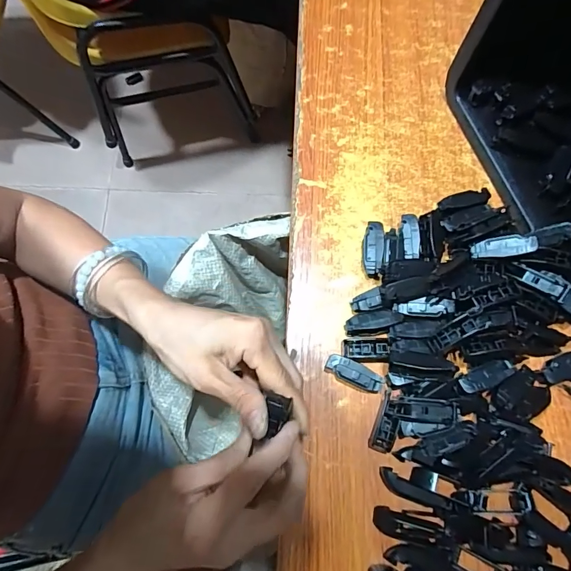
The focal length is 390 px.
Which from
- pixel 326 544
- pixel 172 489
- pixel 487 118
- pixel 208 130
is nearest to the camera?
pixel 172 489

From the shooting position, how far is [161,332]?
0.256m

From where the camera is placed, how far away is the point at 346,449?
323 mm

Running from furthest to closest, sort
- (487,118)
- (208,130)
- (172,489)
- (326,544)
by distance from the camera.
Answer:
(208,130), (487,118), (326,544), (172,489)

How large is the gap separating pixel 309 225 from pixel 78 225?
0.672 ft

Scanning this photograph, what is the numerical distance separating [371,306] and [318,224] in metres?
0.093

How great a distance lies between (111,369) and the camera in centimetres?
38.9

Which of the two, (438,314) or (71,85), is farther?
(71,85)

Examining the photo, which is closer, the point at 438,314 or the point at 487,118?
the point at 438,314

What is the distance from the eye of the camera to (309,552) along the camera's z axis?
303mm

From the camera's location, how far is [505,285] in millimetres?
310

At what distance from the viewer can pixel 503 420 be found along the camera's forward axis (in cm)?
30.6

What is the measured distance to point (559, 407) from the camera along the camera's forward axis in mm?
329

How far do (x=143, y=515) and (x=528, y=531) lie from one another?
0.288 m

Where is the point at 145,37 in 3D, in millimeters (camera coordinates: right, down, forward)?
(-265, -470, 737)

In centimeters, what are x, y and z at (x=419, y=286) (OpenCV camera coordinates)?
(11.0, 0.1, 31.8)

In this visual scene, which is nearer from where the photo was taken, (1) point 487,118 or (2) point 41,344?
(2) point 41,344

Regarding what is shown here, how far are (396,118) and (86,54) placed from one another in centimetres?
63.0

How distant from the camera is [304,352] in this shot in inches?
13.49

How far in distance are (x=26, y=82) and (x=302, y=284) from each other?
1.239 m

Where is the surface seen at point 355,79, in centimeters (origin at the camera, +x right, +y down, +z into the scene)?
(7.3, -21.6, 40.6)

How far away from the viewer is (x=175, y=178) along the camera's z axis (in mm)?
1058

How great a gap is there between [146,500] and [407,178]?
34.4cm
